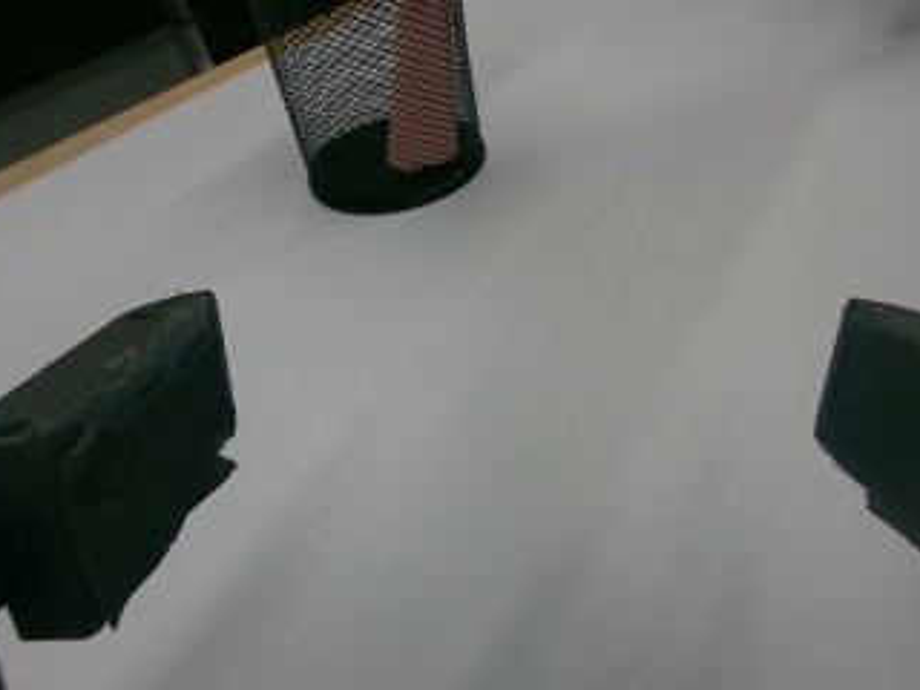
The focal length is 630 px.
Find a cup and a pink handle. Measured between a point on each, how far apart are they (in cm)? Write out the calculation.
Cup: at (380, 119), depth ≈ 24.3 cm
Pink handle: at (426, 96), depth ≈ 24.3 cm
Difference in the image plane ≈ 2.0 cm
Depth difference = 24.3 - 24.3 = 0.0 cm
Total distance = √(difference in the image plane² + depth difference²) = √(2.0² + 0.0²) = 2.0 cm
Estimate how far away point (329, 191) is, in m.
0.271
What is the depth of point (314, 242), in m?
0.258
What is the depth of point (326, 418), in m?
0.184
